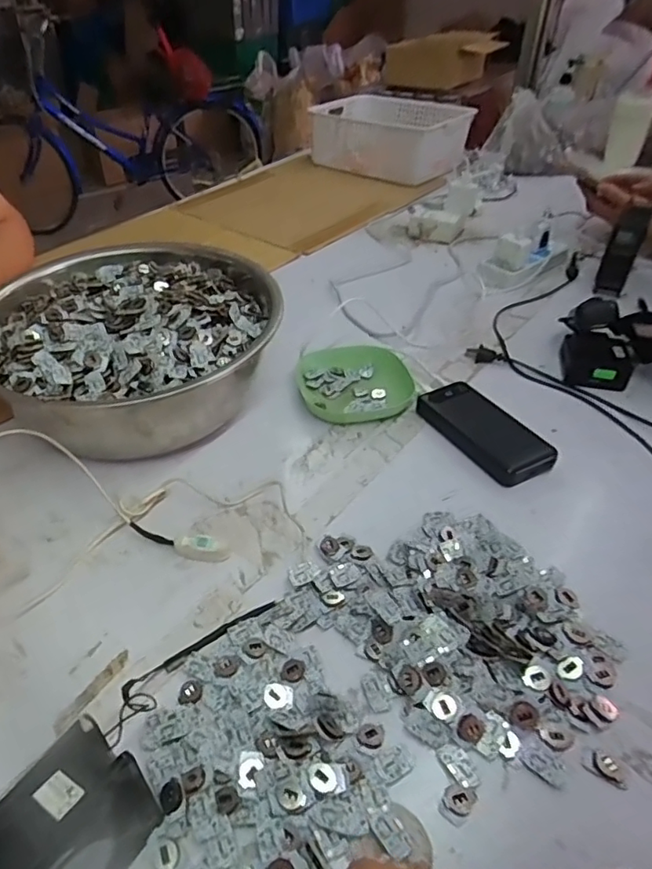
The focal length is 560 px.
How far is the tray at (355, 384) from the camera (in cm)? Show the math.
Endpoints: (299, 392), (412, 377)
Actual span ≈ 15.0 cm
Span in pixels = √((412 - 299)² + (392 - 377)²) = 114 px
Distance from the camera = focal length × actual span / span in pixels = 560 × 15.0 / 114 = 73.7 cm
